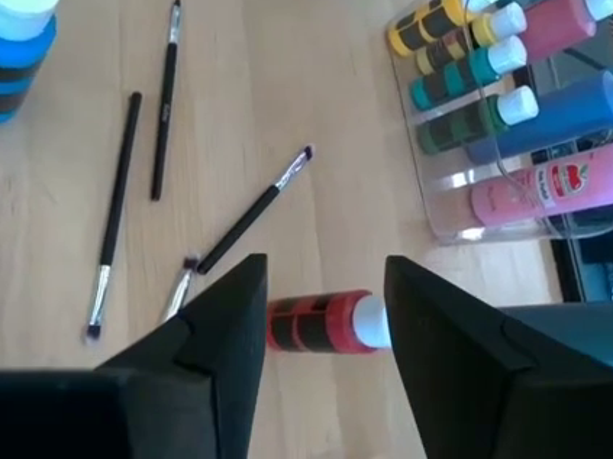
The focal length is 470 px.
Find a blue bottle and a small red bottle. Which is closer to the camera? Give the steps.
Blue bottle: at (587, 106), depth ≈ 40.8 cm
Small red bottle: at (334, 323), depth ≈ 24.9 cm
Comparison: 24.9 < 40.8
Closer to the camera: small red bottle
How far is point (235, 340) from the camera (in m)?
0.069
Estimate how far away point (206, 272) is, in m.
0.282
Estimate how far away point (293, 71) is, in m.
0.371
